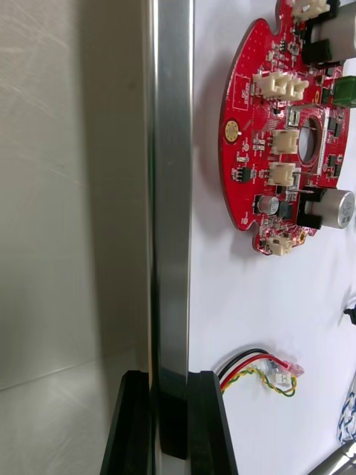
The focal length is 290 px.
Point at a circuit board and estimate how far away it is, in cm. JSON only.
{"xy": [248, 126], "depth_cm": 11.2}
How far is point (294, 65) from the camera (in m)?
0.120
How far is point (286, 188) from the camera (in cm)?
13.3
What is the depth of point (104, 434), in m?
0.116
